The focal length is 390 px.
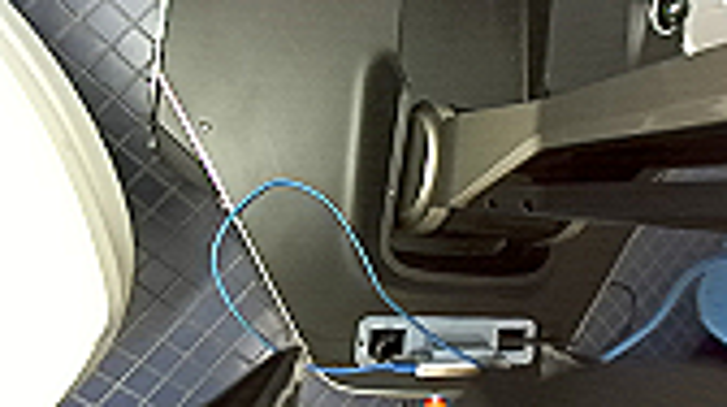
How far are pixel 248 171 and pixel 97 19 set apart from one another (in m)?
0.395

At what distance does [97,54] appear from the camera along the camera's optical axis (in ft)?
1.777

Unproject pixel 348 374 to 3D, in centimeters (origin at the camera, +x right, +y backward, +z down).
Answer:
(-1.0, -39.5, 16.3)

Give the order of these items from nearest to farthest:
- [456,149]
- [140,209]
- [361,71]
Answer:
[456,149] → [361,71] → [140,209]

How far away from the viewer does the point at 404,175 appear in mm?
361

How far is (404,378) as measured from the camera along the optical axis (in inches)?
15.93

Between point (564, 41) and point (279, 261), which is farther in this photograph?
point (564, 41)

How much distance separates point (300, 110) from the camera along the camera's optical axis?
0.371 metres

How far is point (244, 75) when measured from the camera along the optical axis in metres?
0.355

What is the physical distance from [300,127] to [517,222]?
0.731 feet

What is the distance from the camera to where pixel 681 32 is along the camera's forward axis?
49.2cm

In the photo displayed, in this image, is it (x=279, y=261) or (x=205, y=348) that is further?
(x=205, y=348)

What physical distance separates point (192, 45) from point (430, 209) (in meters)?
0.255

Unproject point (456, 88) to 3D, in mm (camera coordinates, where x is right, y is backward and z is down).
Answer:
(114, -450, -147)

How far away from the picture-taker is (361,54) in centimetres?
38.7

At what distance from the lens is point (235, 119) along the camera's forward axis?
0.353 metres

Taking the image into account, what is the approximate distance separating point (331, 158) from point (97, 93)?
1.321ft

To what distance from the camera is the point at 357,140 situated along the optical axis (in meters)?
0.383

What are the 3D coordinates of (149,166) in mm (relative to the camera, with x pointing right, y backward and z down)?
(-322, -595, -74)

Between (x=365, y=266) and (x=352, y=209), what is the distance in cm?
5.9

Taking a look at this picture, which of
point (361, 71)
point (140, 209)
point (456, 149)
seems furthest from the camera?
point (140, 209)

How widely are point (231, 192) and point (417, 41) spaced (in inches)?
10.58

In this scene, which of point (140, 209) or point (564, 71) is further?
point (140, 209)
